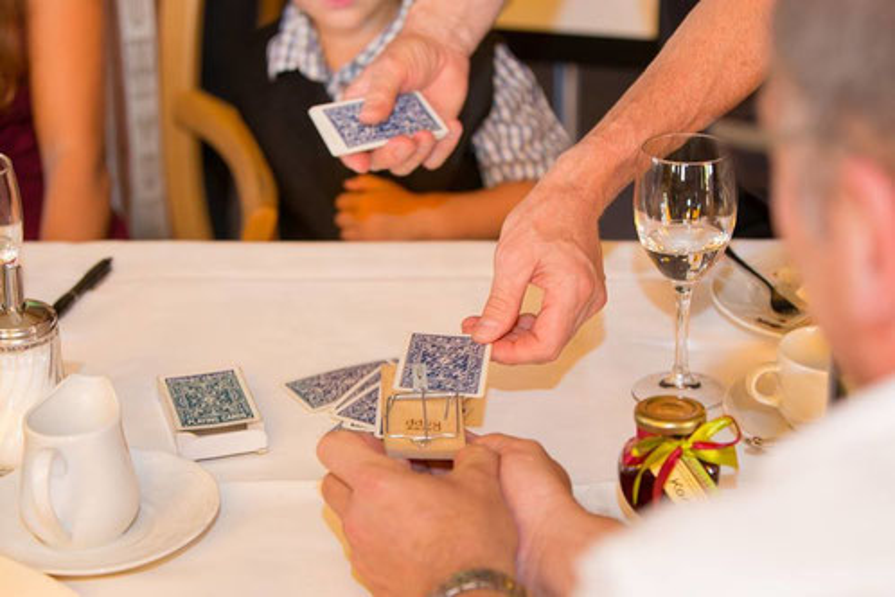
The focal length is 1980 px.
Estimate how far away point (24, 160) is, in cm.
185.6
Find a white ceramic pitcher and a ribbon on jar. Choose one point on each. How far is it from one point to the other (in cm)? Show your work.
White ceramic pitcher: pixel (78, 466), depth ≈ 105.6 cm
Ribbon on jar: pixel (682, 450), depth ≈ 106.1 cm
Gap across the image ≈ 32.3 cm
Depth gap = 106.1 - 105.6 = 0.5 cm
Straight-line distance = √(gap across the image² + depth gap²) = √(32.3² + 0.5²) = 32.3 cm
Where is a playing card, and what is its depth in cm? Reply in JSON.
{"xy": [372, 135], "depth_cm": 152.0}
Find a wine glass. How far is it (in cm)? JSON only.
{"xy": [683, 238], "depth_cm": 122.7}
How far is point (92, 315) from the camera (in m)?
1.350
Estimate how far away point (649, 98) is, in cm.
133.7
